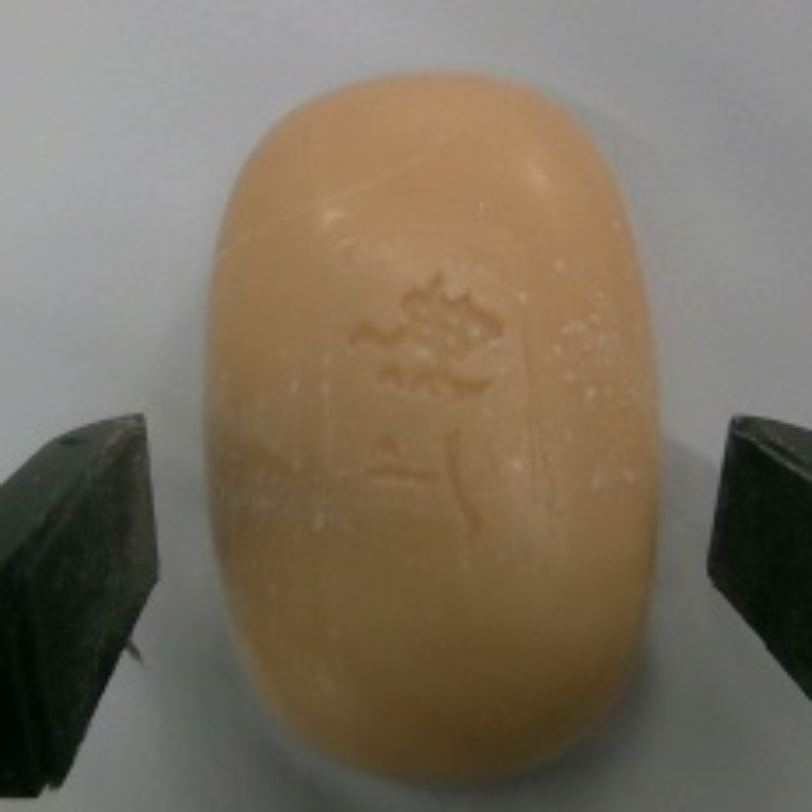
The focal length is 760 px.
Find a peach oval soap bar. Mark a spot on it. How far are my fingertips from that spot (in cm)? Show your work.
Where the fingertips would meet: at (433, 463), depth ≈ 11.2 cm
Peach oval soap bar: at (435, 421), depth ≈ 8.8 cm
Forward = object depth - fingertip depth = 8.8 - 11.2 = -2.4 cm
Right of the fingertips ≈ -0.2 cm
Down from the fingertips ≈ -0.6 cm
Distance = √(forward² + right² + down²) = √((-2.4)² + (-0.2)² + (-0.6)²) = 2.5 cm
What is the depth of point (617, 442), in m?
0.090
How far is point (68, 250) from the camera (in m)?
0.120
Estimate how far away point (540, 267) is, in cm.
9.0
